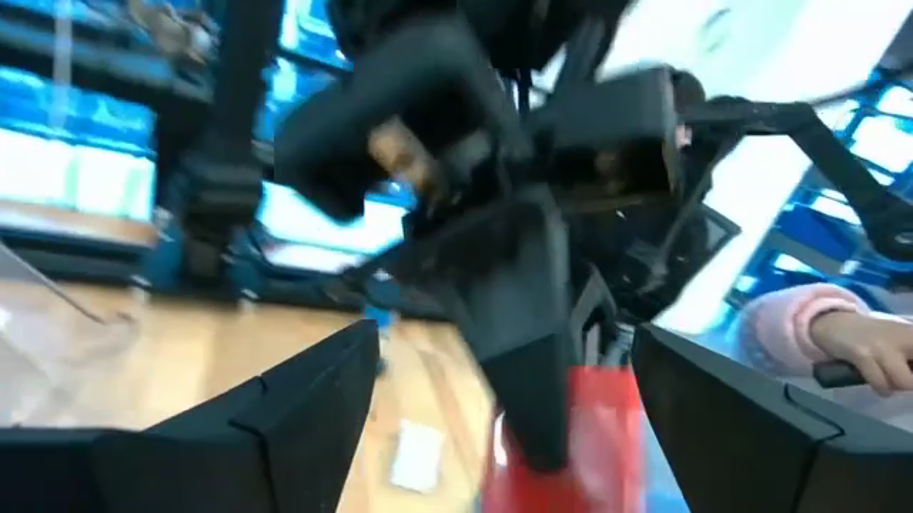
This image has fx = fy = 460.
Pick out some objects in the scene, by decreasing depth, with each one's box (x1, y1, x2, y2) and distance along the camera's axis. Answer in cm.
white paper piece: [391, 419, 444, 493]; 41.5 cm
clear plastic container: [0, 242, 137, 426]; 40.1 cm

